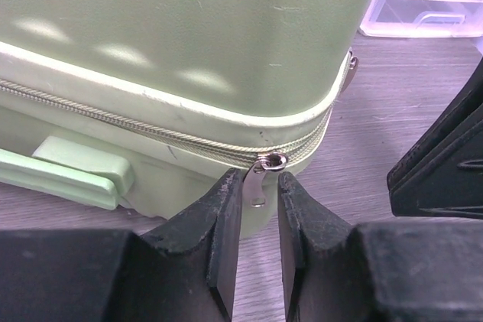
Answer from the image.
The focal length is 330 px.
[request] If I poke the left side of the luggage seen at column 147, row 71, as seen in the image, does it move closer to the zip seen at column 244, row 157?
[reply] yes
[request] Sweeping the zip seen at column 244, row 157 farther from the luggage seen at column 147, row 71: fingers go on which side of the zip seen at column 244, row 157, left or right, in the camera view?
[reply] left
